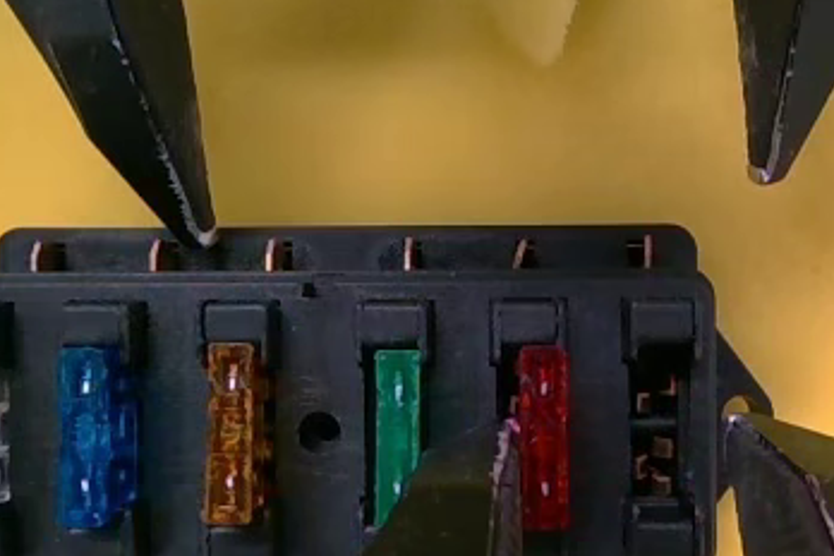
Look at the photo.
> When the fuse box located at x=166, y=427 is moved to the green fuse located at x=394, y=367, does it go right or left in the photo?
Right
> In the photo, does the green fuse located at x=394, y=367 lie right or left of the blue fuse located at x=97, y=391?
Right
> From the camera's view, to reach the blue fuse located at x=97, y=391, which way must the red fuse located at x=545, y=363 travel horizontally?
Left
